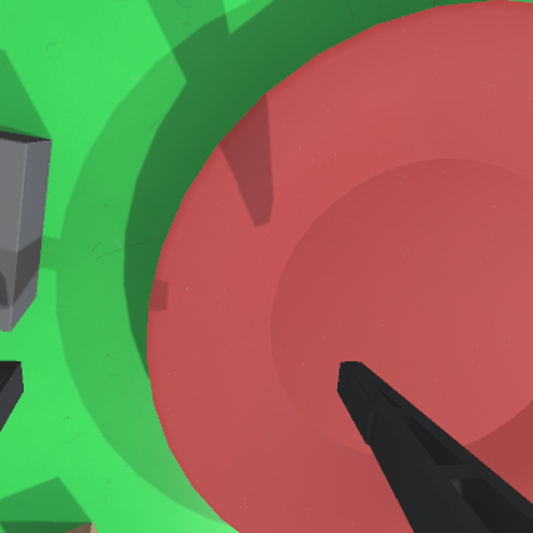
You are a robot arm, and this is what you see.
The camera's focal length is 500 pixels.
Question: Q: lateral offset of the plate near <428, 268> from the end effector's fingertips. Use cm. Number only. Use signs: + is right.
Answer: 8.7

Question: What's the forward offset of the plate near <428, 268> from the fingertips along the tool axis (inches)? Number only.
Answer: 2.1

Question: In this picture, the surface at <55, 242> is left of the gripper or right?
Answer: left

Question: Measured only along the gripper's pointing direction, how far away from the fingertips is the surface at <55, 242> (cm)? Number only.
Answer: 5.1

